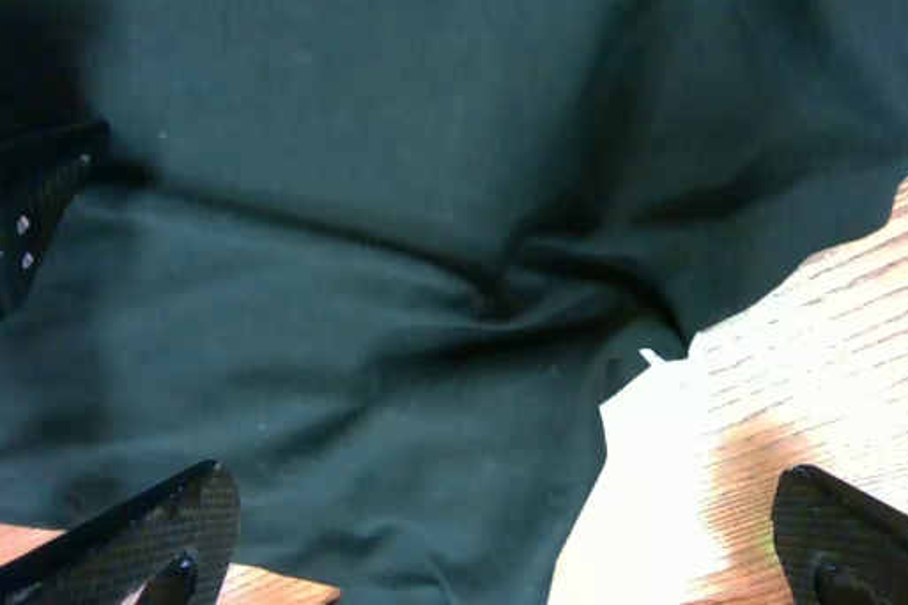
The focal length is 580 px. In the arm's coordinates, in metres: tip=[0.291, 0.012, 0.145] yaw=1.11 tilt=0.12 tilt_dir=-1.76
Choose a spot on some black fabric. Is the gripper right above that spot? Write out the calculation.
Black fabric: pixel (496, 170)
Spot straight below the gripper: (549, 203)
Offset right in the image: about -0.022 m
Offset up in the image: about 0.013 m
Image right, in the arm's axes = (cos(yaw), sin(yaw)) = (cos(1.11), sin(1.11)) = (0.445, 0.896)
Image up, in the arm's axes = (-sin(yaw), cos(yaw)) = (-0.896, 0.445)
Move = offset right * image right + offset up * image up = -0.022 * (0.445, 0.896) + 0.013 * (-0.896, 0.445) = (-0.021, -0.014) m
New position = tip + move = (0.291, 0.012) + (-0.021, -0.014) = (0.270, -0.002) m
Length of the move = sqrt((-0.021)^2 + (-0.014)^2) = 0.025 m
Lined up (within 0.02 m)? 0.025 >= 0.02, so no
